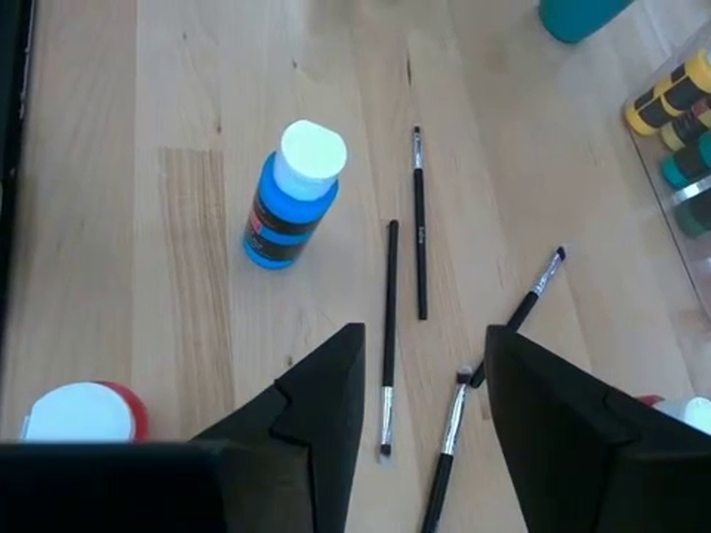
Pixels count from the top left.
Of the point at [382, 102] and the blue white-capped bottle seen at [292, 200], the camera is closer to the blue white-capped bottle seen at [292, 200].
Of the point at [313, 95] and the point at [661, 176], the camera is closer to the point at [313, 95].
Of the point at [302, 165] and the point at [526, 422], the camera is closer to the point at [526, 422].
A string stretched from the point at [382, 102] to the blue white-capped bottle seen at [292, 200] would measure 16.8 cm.
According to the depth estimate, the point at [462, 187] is 33.9 cm from the camera.
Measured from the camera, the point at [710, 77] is 35.7 cm away.
